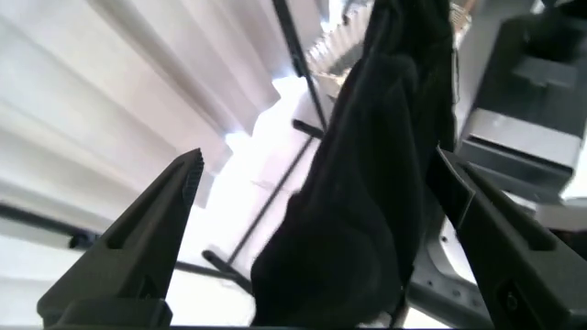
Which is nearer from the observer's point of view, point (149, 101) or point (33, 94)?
point (33, 94)

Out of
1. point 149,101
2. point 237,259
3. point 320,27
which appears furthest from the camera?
point 320,27

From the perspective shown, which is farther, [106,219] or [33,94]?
[106,219]

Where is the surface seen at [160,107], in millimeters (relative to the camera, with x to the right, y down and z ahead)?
(-467, -204, 1076)

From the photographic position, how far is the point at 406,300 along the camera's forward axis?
38.5 centimetres

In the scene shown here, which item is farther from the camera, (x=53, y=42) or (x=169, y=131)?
(x=169, y=131)

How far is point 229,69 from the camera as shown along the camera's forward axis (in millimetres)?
1241

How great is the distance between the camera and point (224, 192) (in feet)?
4.57

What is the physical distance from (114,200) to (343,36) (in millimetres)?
1041

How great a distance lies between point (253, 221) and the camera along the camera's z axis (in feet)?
4.26

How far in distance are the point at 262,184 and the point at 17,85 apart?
88.2 centimetres

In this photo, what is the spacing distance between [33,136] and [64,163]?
0.12 metres

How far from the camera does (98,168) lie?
3.302 feet

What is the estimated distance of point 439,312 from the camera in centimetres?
37.4

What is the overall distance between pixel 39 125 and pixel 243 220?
776mm

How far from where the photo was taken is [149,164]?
113.4 centimetres

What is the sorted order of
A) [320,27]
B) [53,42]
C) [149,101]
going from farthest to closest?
[320,27], [149,101], [53,42]

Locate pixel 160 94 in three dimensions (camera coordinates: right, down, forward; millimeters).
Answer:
(-460, -245, 1052)

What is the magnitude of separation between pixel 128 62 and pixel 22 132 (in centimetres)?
34.1

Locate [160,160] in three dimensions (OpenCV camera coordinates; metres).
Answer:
(-0.507, -0.014, 1.171)

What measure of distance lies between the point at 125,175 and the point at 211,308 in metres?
0.60

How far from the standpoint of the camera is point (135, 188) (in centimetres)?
114.9

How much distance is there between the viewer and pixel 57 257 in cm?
94.6
